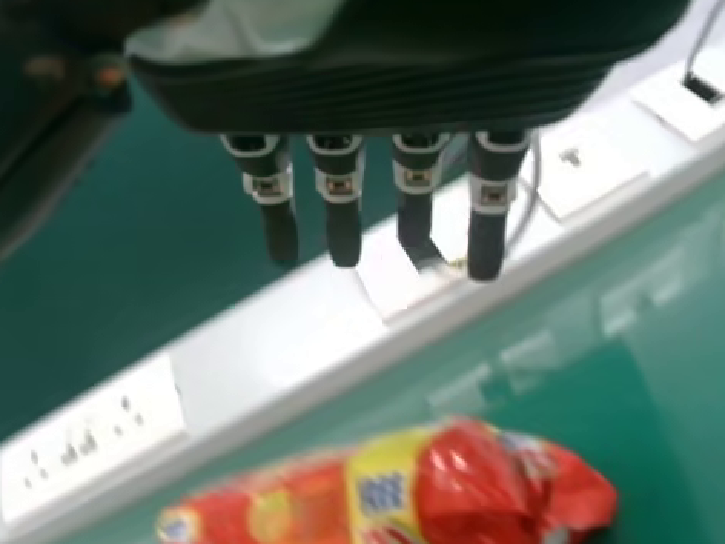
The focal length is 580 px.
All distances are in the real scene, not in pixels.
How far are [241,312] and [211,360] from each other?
51 mm

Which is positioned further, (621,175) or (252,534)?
(621,175)

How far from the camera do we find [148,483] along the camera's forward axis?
43.7 centimetres

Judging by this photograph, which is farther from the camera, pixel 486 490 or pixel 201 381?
pixel 201 381

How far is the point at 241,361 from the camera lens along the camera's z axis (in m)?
0.474

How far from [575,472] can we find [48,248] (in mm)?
540

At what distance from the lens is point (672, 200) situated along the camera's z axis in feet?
1.419

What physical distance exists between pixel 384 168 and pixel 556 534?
427mm

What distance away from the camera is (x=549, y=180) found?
18.43 inches

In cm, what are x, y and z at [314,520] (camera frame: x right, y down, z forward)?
(-1.2, 6.2, 13.6)

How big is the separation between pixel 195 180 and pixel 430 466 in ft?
1.515

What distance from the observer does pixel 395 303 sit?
1.466 feet

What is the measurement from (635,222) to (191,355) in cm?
39.3

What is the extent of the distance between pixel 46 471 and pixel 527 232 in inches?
18.52

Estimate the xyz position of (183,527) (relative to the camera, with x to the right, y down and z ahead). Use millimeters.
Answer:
(-57, 81, 168)

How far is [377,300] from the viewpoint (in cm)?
45.5

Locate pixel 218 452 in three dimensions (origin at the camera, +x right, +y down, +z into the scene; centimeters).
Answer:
(-11.6, 14.5, 44.4)

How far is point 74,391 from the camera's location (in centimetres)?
54.0

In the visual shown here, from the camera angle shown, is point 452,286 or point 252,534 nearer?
point 252,534

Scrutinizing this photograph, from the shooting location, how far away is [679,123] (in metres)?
0.453

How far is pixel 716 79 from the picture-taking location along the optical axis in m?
0.468
